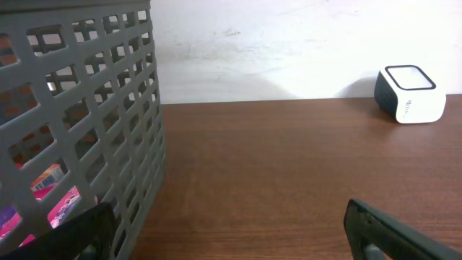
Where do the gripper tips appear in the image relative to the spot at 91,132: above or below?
The gripper tips appear below the spot at 91,132 in the image.

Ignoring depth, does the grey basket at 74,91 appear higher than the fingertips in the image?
Yes.

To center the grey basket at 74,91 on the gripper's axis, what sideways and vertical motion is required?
Move the gripper 9.8 cm to the left and 3.0 cm up.

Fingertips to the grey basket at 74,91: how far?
The grey basket at 74,91 is 12.5 cm away.

